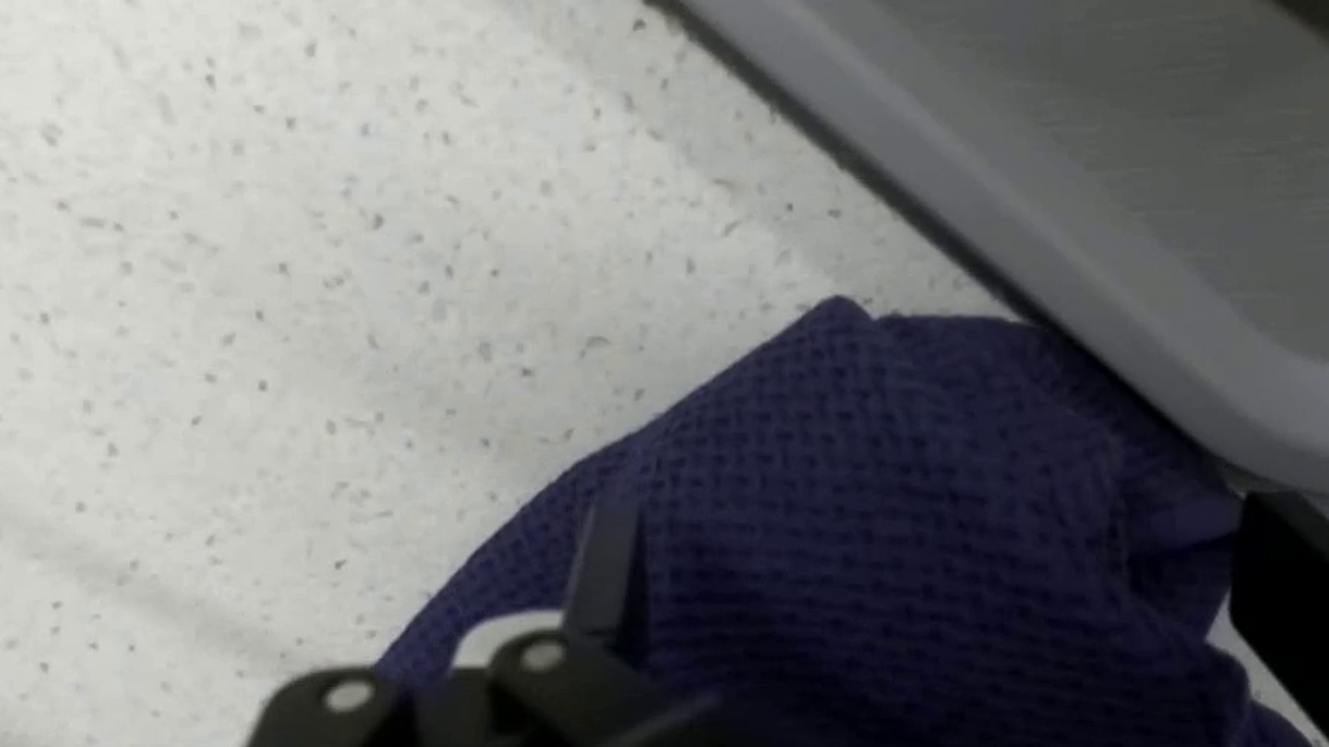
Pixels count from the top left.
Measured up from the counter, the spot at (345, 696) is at 11.4 cm.
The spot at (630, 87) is 0.0 cm above the counter.
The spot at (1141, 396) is 1.5 cm above the counter.
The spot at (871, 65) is 1.6 cm above the counter.
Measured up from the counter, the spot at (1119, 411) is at 1.5 cm.
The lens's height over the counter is 19.6 cm.
